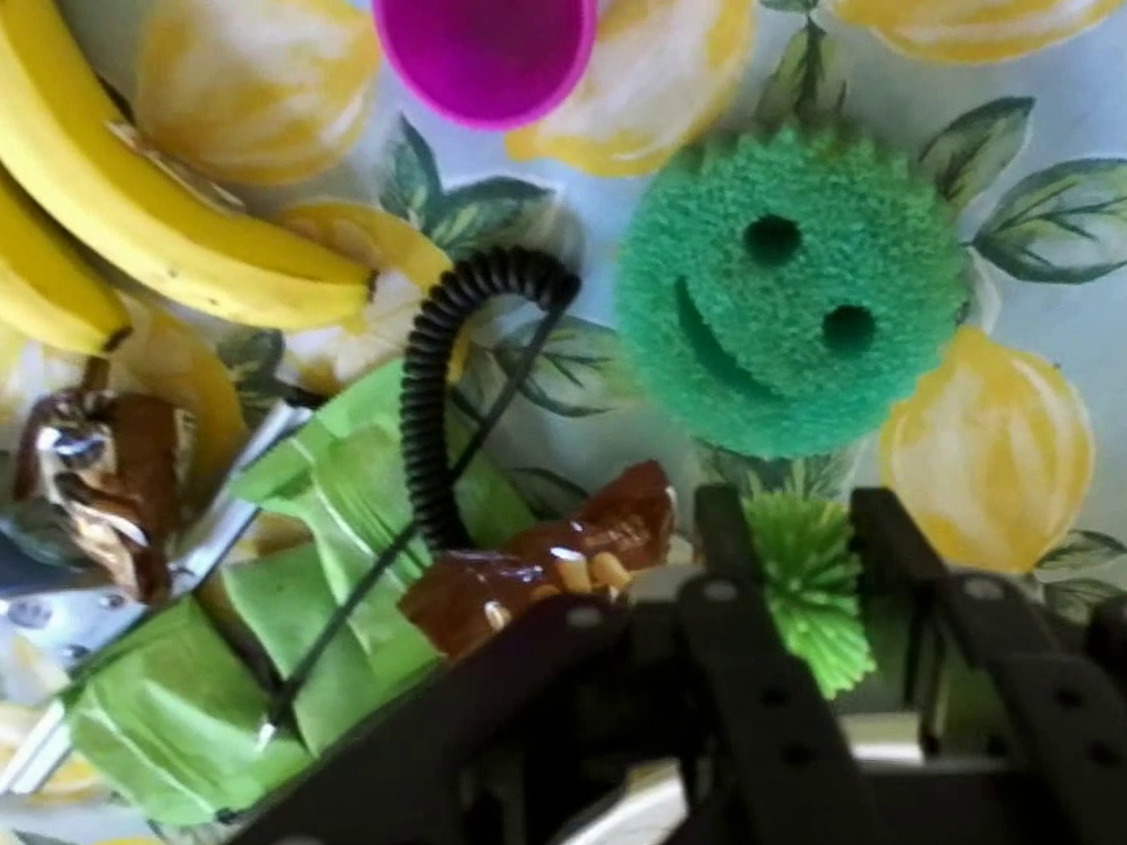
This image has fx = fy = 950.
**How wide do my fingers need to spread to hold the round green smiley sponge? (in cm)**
Around 9.8 centimetres.

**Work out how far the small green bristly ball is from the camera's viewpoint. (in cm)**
Around 16.2 centimetres.

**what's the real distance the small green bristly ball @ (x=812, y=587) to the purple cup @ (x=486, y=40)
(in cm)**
Around 19.0 centimetres.

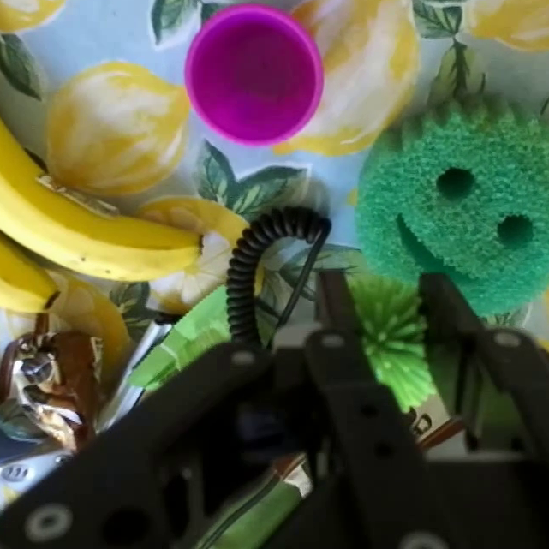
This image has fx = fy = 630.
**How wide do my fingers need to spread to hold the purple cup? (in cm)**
Around 6.0 centimetres.

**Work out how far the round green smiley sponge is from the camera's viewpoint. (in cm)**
Around 26.5 centimetres.

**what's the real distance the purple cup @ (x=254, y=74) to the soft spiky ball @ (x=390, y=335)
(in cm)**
Around 16.8 centimetres.

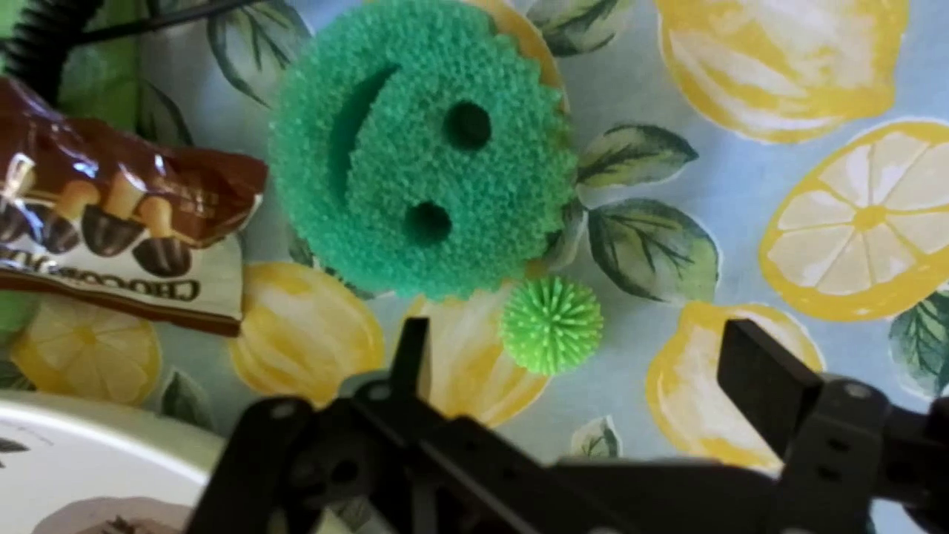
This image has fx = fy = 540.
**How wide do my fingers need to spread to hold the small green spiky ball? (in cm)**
Around 3.7 centimetres.

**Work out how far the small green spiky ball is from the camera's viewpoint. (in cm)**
Around 19.6 centimetres.

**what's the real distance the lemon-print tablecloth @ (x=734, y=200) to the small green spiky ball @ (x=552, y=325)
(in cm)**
Around 8.1 centimetres.

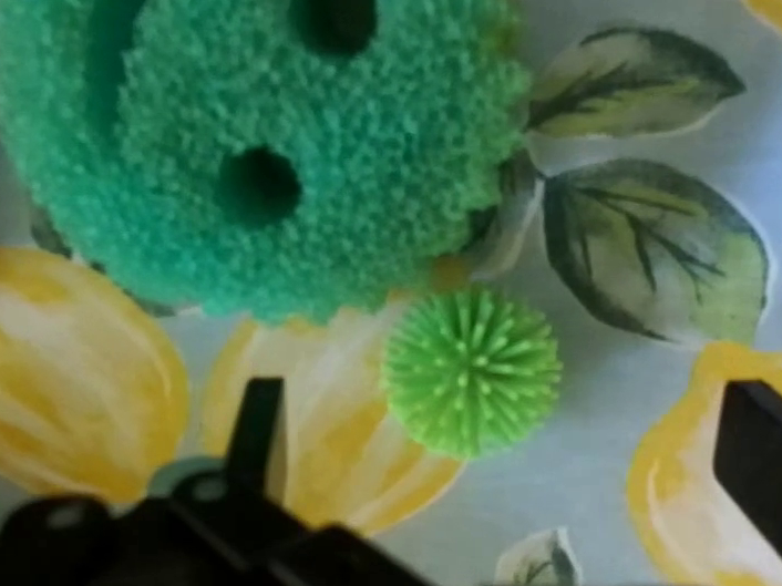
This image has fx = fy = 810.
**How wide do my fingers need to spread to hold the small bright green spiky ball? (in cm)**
Around 3.8 centimetres.

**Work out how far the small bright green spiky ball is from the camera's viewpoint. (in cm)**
Around 17.0 centimetres.

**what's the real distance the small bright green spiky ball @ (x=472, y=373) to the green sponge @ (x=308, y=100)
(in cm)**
Around 6.6 centimetres.

